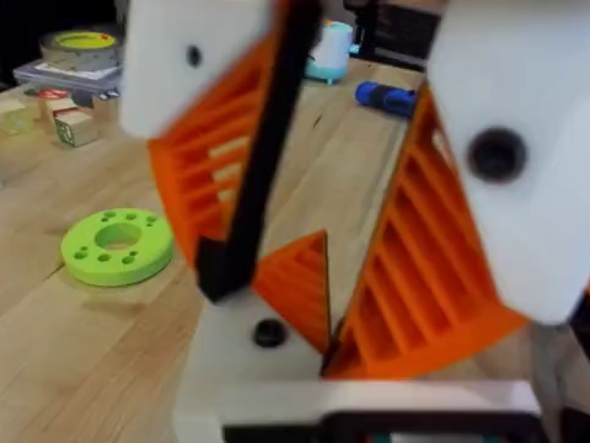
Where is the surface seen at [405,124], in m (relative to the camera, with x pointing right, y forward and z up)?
(0.172, 0.687, 0.150)

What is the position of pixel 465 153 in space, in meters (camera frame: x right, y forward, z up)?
(0.037, 0.094, 0.015)

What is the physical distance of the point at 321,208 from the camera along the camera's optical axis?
0.49 meters

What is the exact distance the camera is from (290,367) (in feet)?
0.46

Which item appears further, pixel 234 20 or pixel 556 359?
pixel 556 359

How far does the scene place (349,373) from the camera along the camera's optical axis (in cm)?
13.3

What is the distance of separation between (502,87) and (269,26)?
0.212 ft

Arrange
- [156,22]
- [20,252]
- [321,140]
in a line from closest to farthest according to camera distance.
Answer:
[156,22], [20,252], [321,140]

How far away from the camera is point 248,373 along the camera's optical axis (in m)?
0.14

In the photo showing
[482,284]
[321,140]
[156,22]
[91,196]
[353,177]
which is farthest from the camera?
[321,140]

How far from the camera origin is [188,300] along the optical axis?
14.63 inches

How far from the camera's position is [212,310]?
0.16m

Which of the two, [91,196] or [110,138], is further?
[110,138]

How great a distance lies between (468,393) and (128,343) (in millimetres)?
288

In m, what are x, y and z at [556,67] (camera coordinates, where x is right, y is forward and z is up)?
(0.049, 0.081, 0.029)

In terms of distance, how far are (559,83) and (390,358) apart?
8.1 cm

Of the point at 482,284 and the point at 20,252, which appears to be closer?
the point at 482,284

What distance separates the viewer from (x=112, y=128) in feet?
1.96

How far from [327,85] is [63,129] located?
43.1cm

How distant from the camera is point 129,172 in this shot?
1.699 ft

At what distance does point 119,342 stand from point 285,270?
220mm

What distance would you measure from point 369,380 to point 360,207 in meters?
0.38

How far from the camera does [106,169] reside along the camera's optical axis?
0.52 meters
